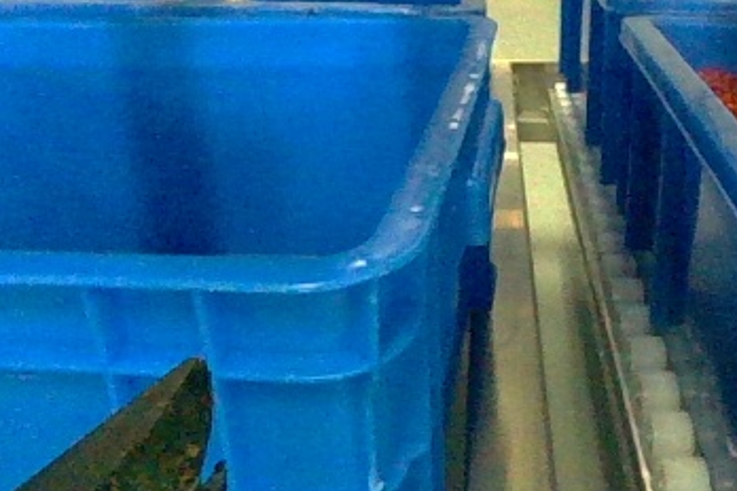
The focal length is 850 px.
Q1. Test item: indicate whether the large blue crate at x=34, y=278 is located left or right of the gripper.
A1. left

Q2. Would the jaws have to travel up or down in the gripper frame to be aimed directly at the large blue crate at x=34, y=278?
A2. down

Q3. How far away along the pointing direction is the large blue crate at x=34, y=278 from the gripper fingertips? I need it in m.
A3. 0.083 m

